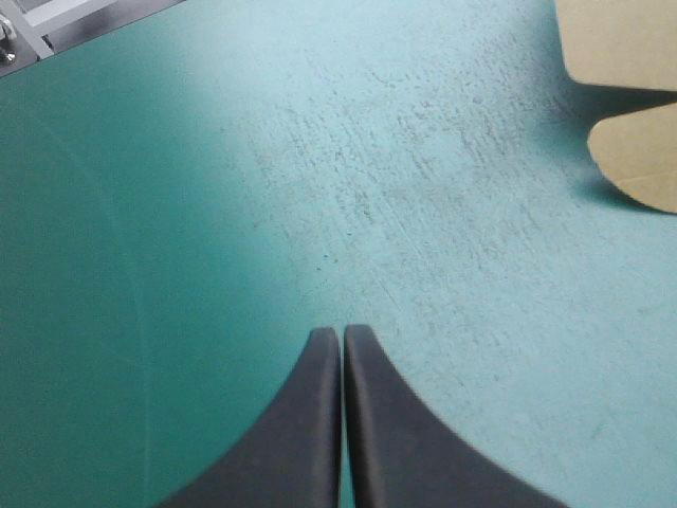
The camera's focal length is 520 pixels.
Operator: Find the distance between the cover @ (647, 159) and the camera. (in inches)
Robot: 16.1
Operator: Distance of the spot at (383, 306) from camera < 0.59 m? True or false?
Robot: True.
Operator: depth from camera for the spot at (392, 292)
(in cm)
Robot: 44.1
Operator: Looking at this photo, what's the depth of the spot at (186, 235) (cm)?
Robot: 50.7
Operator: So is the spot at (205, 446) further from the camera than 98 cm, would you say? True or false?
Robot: False.
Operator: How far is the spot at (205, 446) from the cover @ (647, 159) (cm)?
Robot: 40.7
